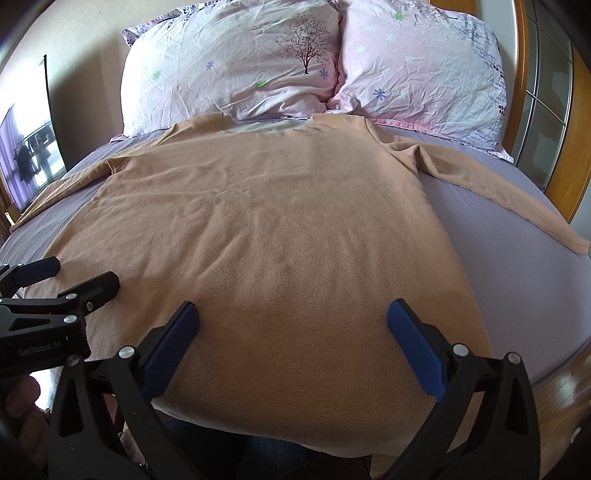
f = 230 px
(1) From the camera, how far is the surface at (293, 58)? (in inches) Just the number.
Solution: 13.7
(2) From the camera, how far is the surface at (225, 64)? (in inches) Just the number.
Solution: 13.1
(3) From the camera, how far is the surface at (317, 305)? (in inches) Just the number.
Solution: 4.7
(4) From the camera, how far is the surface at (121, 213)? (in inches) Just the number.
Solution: 7.4
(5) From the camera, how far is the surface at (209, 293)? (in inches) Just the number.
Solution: 4.9
